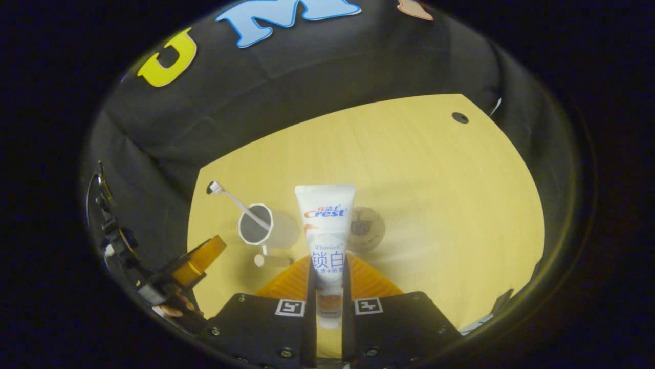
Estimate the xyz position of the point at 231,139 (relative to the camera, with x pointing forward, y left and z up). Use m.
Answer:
(0.568, 0.400, 0.230)

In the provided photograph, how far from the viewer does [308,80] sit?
0.399m

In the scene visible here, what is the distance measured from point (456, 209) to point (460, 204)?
0.015 metres

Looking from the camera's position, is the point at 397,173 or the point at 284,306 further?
the point at 397,173

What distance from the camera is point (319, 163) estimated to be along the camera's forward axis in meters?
0.412

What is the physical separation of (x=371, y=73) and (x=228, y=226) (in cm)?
66.7

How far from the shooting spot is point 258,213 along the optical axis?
0.929 ft

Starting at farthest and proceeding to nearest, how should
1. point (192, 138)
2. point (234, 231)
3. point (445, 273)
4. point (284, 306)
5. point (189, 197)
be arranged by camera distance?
point (189, 197), point (192, 138), point (234, 231), point (445, 273), point (284, 306)

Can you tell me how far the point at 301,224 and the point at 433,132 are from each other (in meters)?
0.421

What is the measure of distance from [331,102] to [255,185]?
389 mm

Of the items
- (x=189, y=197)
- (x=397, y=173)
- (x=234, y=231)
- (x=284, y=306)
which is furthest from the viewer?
(x=189, y=197)

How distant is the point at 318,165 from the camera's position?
1.342 feet

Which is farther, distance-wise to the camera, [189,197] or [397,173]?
[189,197]

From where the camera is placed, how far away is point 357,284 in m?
0.093

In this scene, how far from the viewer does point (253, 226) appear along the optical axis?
0.279 meters

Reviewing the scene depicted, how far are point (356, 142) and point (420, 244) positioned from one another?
31.3 cm

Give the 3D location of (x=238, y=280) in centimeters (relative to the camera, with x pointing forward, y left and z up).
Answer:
(31.0, 22.8, -26.3)

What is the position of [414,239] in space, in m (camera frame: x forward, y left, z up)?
(0.262, -0.161, -0.107)

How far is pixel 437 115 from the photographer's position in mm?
368

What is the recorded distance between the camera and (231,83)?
0.353 m

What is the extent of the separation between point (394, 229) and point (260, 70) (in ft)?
1.940

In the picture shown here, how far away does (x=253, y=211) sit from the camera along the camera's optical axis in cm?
27.5
